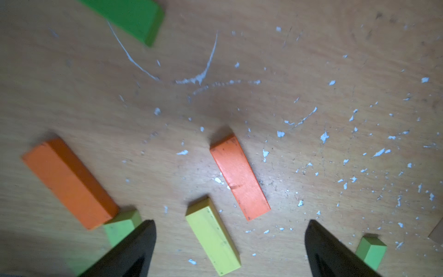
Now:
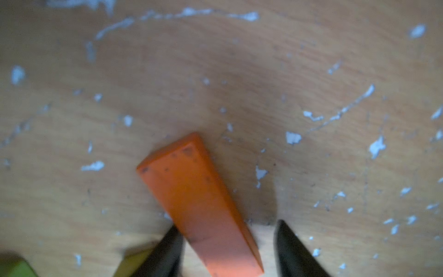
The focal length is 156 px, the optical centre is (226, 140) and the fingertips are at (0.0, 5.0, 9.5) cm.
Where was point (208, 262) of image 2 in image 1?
[240, 201]
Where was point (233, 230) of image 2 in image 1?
[254, 182]
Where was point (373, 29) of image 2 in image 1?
[311, 83]
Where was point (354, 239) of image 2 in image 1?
[322, 193]
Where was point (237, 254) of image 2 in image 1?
[256, 196]
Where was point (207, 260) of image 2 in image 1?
[240, 200]
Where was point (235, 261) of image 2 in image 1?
[255, 201]
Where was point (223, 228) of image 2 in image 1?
[248, 180]
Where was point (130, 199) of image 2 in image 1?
[198, 170]
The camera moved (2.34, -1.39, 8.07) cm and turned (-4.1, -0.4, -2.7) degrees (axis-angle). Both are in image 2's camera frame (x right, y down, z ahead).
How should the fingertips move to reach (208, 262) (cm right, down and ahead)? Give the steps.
Match in image 1: (240, 201)
Lens distortion: small
Corrected for the turn = (240, 201) rotated by (4.1, 0.4, 2.7) degrees = (238, 189)
Parallax in y = 189 - 262 = -73 px
Pixels from centre = 189 - 140 = 49 px
Depth = (focal length · move down - pixels from centre · move ahead) / parallax = (156 · (-1.39) - 49 · 8.07) / (-73) = (-216.84 - 395.43) / (-73) = -612.27 / (-73) = 8.4 cm
Right of the camera ≈ -1.0 cm
Down from the camera ≈ 6.2 cm
From the fingertips = (right, down, depth) - fingertips = (-1.0, 6.2, 8.4) - (0.0, 5.0, 9.5) = (-1.0, 1.2, -1.1) cm
Between the fingers? yes
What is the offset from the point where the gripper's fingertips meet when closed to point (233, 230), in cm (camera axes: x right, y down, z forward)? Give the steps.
Match in image 1: (254, 182)
Lens distortion: small
Corrected for the turn = (254, 182) rotated by (4.1, 0.4, 2.7) degrees = (253, 172)
Parallax in y = 172 - 230 = -58 px
Pixels from centre = 172 - 140 = 32 px
Depth = (focal length · move down - pixels from centre · move ahead) / parallax = (156 · (-1.39) - 32 · 8.07) / (-58) = (-216.84 - 258.24) / (-58) = -475.08 / (-58) = 8.2 cm
Right of the camera ≈ 0.3 cm
Down from the camera ≈ 4.5 cm
From the fingertips = (right, down, depth) - fingertips = (0.3, 4.5, 8.2) - (0.0, 5.0, 9.5) = (0.3, -0.5, -1.3) cm
Between the fingers? maybe
